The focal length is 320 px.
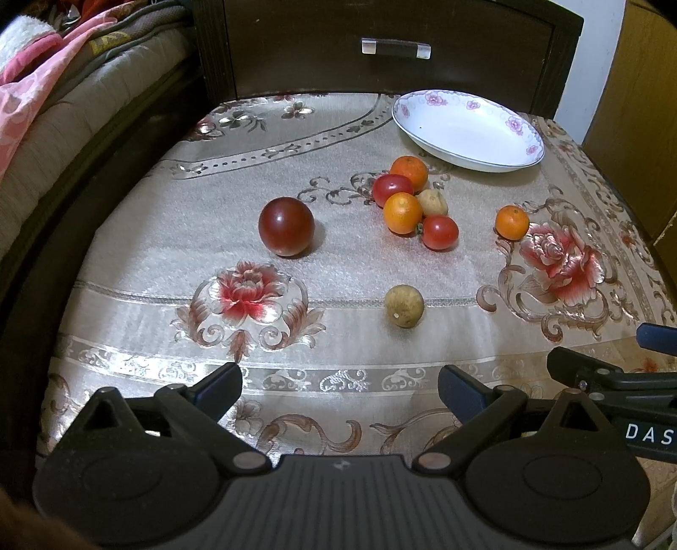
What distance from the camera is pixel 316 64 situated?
13.61 inches

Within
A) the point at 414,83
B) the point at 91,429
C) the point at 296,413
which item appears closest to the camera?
the point at 91,429

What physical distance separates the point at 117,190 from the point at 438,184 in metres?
0.318

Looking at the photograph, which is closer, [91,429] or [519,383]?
[91,429]

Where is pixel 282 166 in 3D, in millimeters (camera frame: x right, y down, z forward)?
(-59, -127, 297)

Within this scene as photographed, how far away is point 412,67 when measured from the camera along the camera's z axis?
1.124 ft

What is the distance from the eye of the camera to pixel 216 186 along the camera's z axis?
28.0 centimetres

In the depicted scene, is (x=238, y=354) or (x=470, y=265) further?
(x=470, y=265)

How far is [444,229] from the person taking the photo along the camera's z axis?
22.2 cm

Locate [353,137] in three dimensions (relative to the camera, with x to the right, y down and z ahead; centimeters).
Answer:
(1.6, -17.7, 32.9)

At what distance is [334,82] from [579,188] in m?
0.353

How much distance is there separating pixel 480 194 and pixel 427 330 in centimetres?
16.3

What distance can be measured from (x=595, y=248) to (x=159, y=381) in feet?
1.276

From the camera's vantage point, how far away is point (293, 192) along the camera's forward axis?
0.274m

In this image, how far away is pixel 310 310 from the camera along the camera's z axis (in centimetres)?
20.9

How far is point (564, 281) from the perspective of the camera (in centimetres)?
21.7

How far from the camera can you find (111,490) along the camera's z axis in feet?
0.132

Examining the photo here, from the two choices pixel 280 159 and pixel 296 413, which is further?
pixel 280 159

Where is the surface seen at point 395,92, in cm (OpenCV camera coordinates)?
(7.9, -28.4, 37.7)

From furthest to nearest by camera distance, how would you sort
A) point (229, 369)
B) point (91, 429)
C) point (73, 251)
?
1. point (73, 251)
2. point (229, 369)
3. point (91, 429)

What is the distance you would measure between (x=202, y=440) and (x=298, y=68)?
1.471ft

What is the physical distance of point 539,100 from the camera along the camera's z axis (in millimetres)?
345

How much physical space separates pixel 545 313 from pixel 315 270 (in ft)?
0.586
